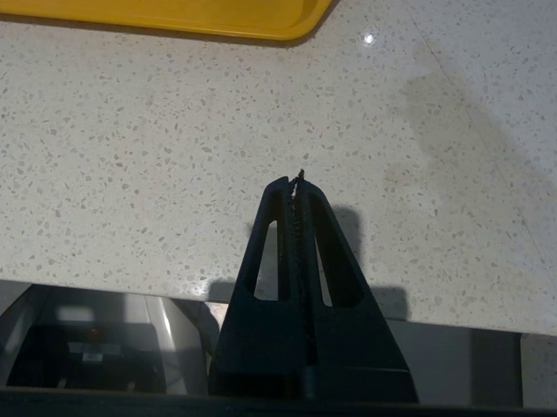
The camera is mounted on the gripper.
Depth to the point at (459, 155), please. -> 25.1 centimetres
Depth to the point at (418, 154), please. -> 24.9 centimetres
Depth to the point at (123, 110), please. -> 23.7 centimetres
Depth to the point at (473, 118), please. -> 25.8 centimetres
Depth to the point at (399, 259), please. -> 23.4 centimetres
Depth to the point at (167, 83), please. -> 24.3 centimetres
